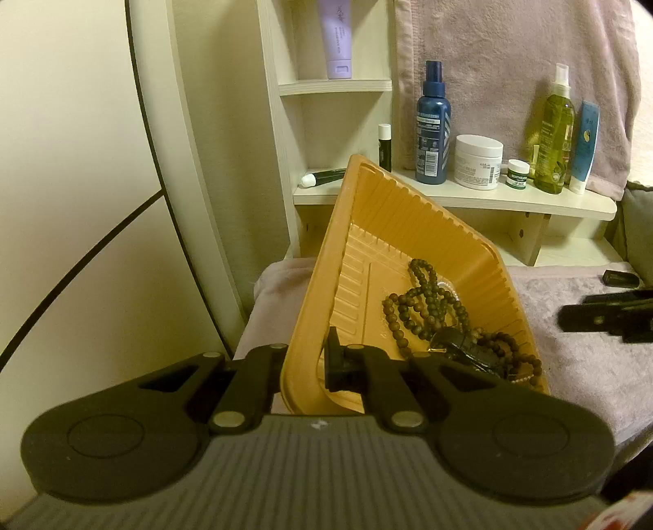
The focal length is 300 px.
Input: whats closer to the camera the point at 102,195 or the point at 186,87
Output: The point at 102,195
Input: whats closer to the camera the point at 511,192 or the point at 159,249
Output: The point at 511,192
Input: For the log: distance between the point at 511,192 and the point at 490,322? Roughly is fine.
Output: 18 cm
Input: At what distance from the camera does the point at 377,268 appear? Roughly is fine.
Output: 29 cm
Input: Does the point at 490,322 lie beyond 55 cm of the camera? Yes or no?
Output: No
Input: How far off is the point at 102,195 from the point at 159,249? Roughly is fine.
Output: 14 cm
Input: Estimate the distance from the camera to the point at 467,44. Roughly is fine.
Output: 27 cm
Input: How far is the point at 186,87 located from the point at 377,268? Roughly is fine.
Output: 37 cm
